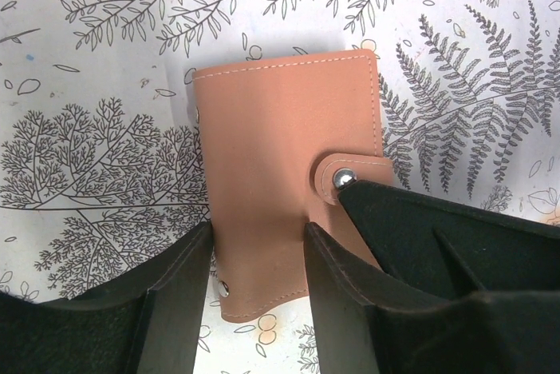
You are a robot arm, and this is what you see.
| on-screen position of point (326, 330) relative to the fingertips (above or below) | below |
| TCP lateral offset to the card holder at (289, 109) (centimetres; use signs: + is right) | 1.2 |
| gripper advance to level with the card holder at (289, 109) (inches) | 1.1 |
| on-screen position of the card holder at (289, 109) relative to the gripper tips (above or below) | above |
